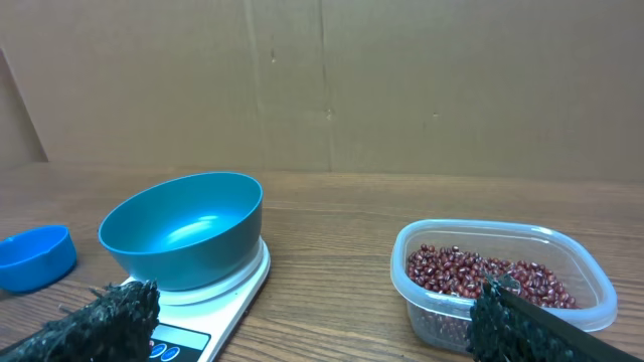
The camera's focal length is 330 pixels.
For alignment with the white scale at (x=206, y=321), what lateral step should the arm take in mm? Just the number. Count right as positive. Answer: -107
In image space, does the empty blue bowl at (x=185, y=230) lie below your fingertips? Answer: no
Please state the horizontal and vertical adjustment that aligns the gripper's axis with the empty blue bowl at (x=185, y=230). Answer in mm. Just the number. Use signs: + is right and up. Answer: -172, -160
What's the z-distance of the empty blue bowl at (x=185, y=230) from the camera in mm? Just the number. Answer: 415
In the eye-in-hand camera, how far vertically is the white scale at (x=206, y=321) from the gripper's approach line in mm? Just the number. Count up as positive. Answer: -178
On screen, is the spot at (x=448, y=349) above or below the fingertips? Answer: below
